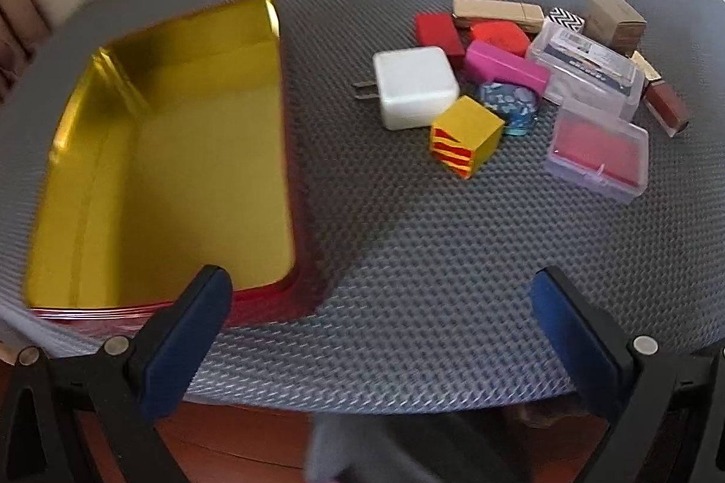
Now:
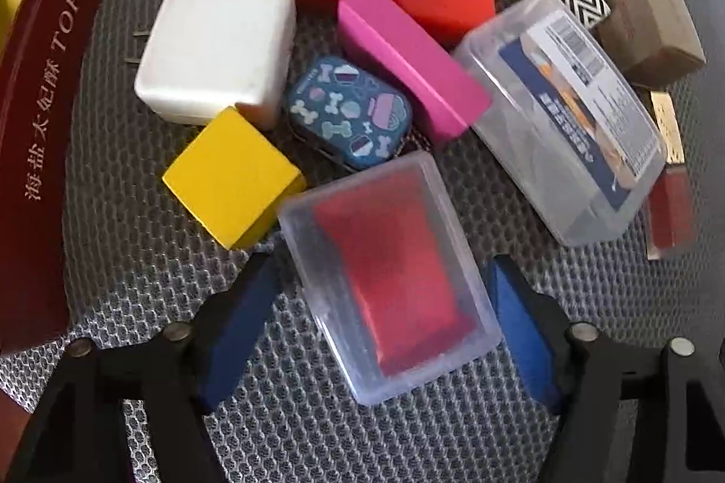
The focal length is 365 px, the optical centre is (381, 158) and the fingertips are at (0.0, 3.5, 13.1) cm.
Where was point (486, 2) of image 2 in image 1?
[524, 38]
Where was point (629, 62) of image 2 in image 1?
[606, 41]
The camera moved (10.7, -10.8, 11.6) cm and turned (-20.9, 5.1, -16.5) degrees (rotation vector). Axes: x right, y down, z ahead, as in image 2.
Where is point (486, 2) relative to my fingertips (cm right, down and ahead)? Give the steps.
Same point in image 1: (524, 38)
Lens distortion: too large to triangulate
Depth ~ 13.7 cm
Right of the camera ~ 4.4 cm
Down from the camera ~ -6.5 cm
From the fingertips = (right, down, depth) - fingertips = (4.4, -6.5, 13.7) - (0.0, 3.5, 13.1) = (4.4, -10.0, 0.6) cm
Would closing now pinch that exact spot? no
